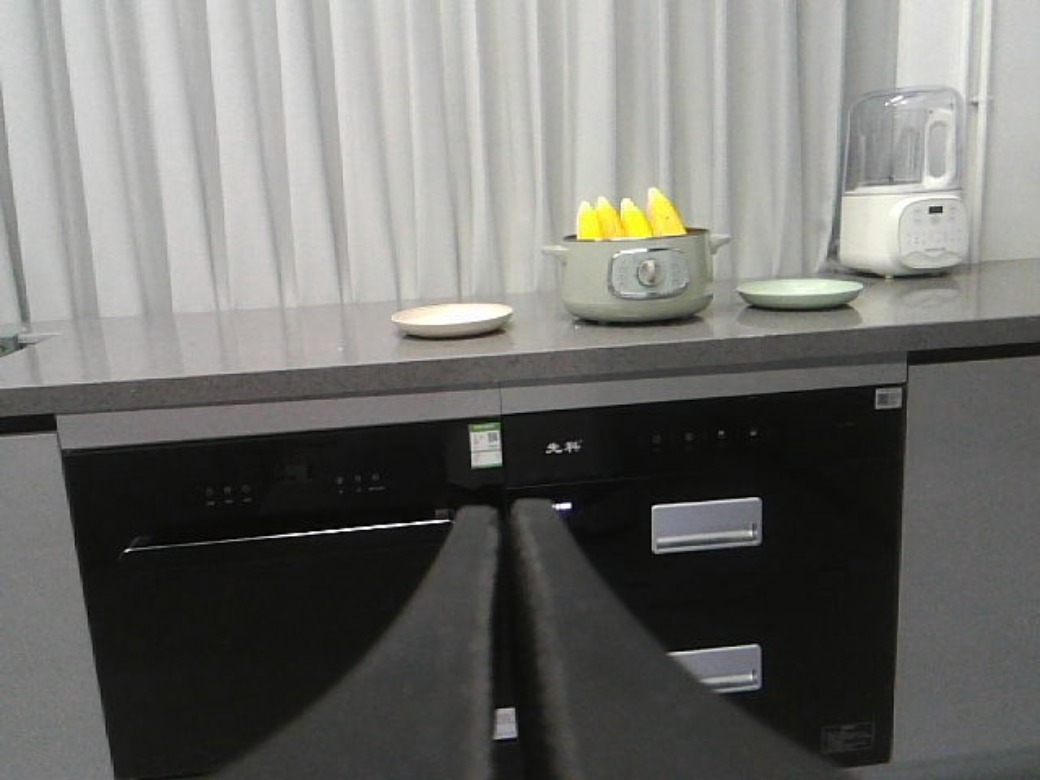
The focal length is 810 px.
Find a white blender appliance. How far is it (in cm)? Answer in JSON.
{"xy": [904, 215], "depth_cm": 151.9}
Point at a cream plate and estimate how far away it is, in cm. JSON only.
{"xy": [806, 299], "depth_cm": 129.6}
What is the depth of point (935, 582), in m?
1.25
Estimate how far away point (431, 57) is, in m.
1.60
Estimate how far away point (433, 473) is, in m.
1.14
